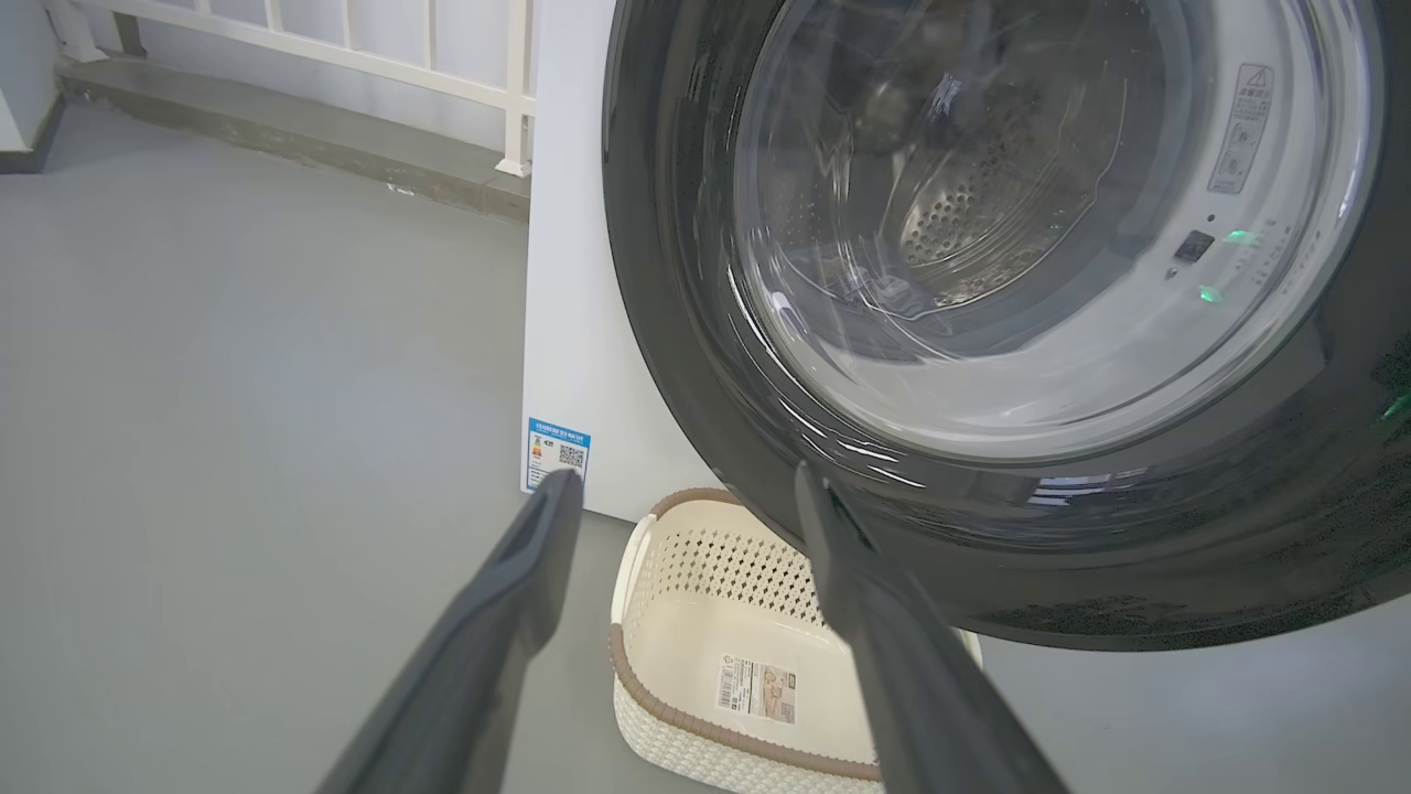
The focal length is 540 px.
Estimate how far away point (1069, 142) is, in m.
0.350
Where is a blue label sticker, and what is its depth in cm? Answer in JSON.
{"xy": [556, 442], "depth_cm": 54.5}
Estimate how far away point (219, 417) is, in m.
0.605
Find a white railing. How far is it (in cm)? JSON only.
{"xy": [267, 34], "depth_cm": 99.3}
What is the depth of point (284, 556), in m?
0.504
